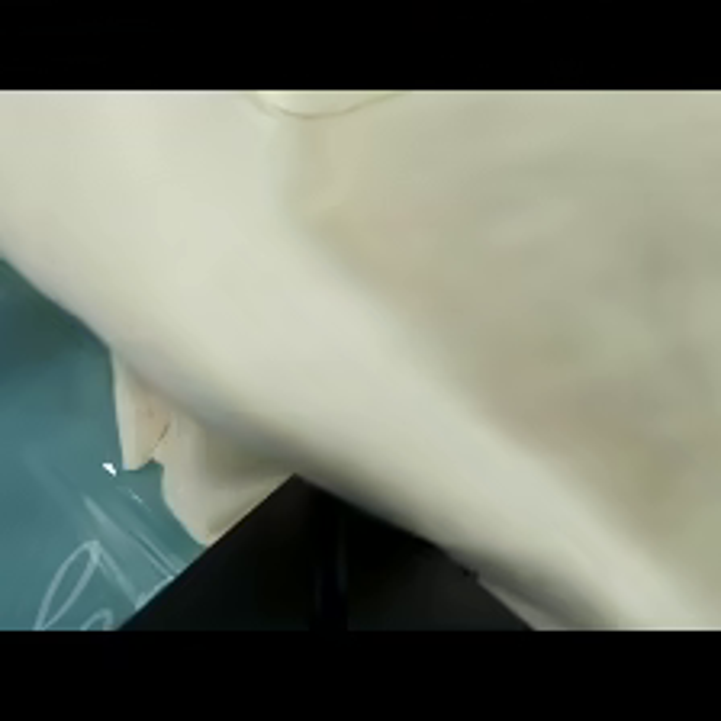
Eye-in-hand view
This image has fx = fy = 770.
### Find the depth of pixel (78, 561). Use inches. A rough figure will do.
About 7 inches.

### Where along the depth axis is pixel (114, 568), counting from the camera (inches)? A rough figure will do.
About 7 inches.

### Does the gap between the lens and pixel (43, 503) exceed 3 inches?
Yes.

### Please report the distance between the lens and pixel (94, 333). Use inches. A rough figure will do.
About 7 inches.

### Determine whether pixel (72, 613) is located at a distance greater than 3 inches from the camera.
Yes.

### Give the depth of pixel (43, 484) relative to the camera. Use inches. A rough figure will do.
About 7 inches.

